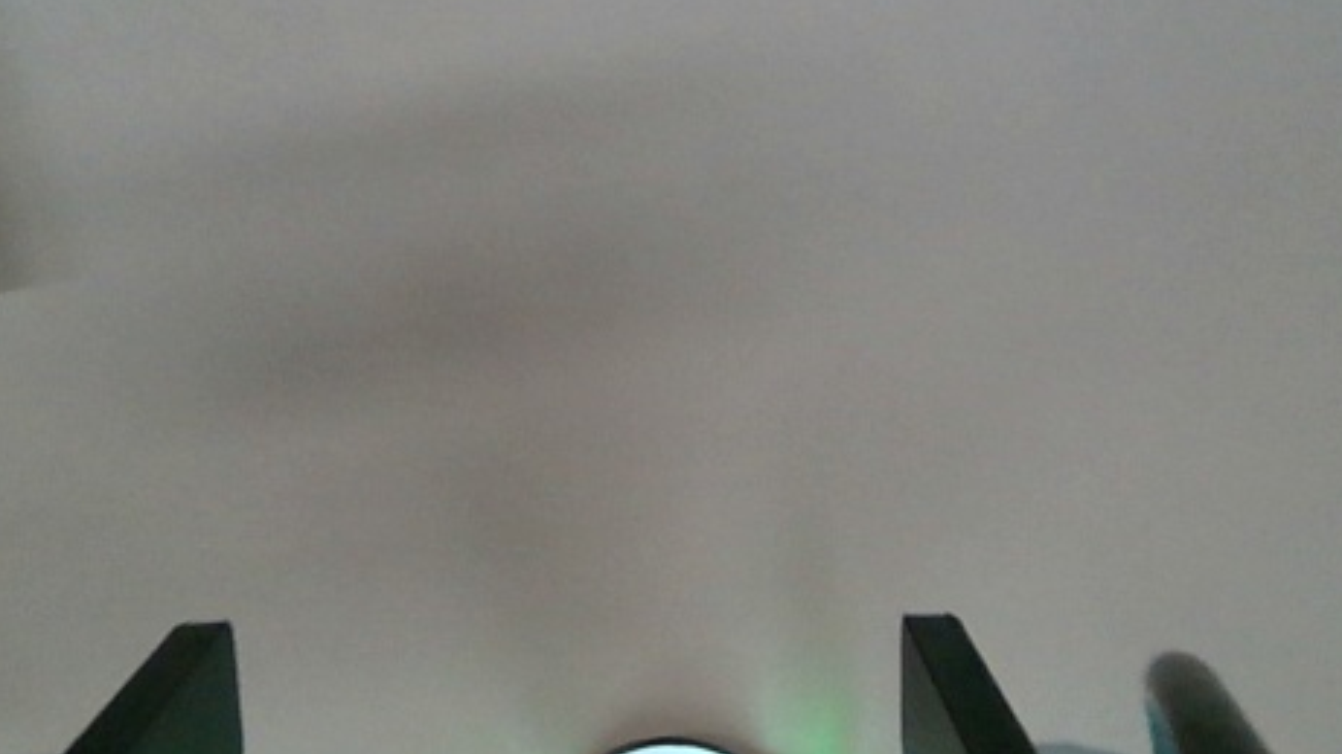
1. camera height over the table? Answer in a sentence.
It's 61.0 cm up.
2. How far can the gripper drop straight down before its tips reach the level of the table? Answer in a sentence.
I'd estimate 47.0 cm.
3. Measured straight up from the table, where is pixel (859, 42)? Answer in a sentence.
Its height is 0.0 cm.
